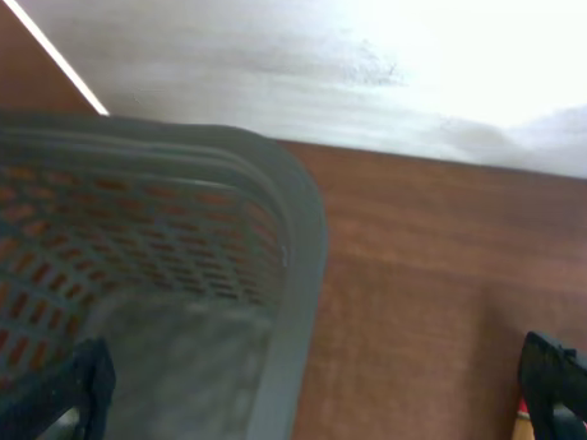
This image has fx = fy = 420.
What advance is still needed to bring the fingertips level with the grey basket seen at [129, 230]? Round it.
Roughly 22 centimetres.
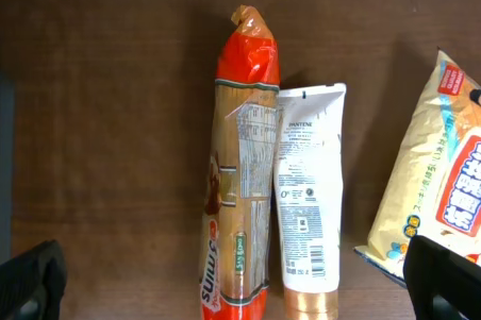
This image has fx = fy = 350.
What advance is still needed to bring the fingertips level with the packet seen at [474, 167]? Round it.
Roughly 19 centimetres.
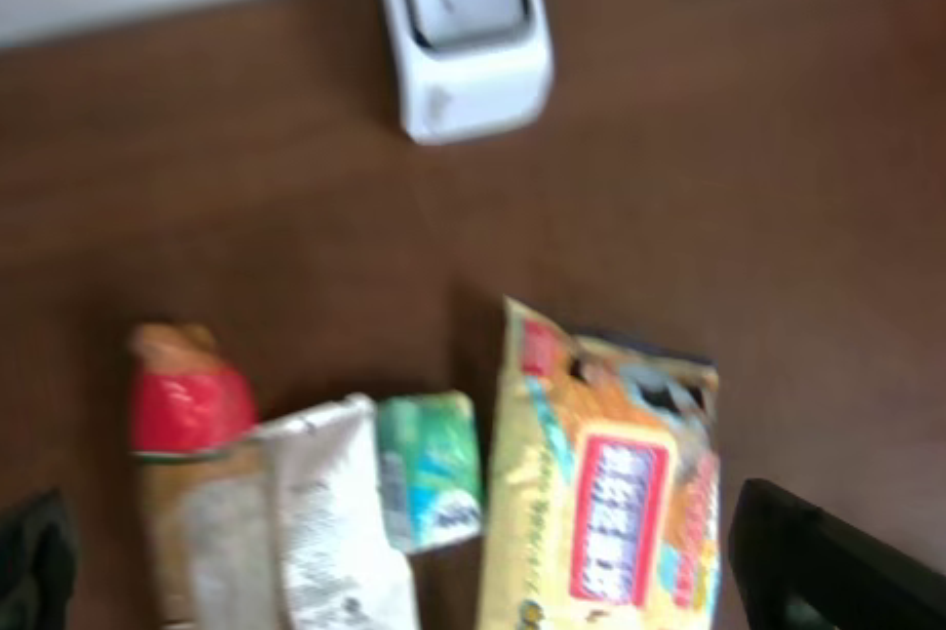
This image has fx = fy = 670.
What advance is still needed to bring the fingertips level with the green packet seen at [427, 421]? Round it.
Roughly 21 centimetres.
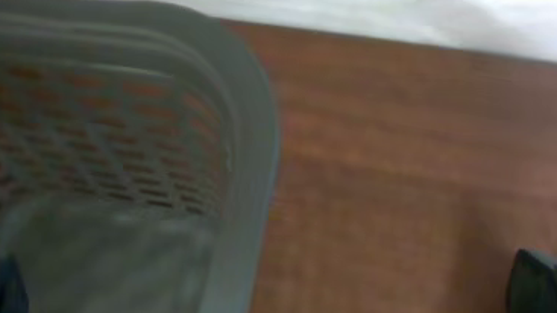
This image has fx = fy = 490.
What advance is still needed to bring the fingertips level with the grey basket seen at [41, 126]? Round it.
Roughly 22 centimetres.
